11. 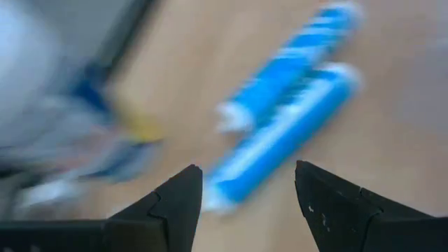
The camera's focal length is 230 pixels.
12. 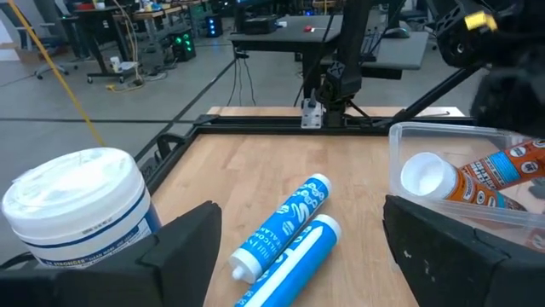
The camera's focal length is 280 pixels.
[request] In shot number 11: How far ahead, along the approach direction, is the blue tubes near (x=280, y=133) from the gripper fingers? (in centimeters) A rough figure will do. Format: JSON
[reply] {"result_cm": 13}
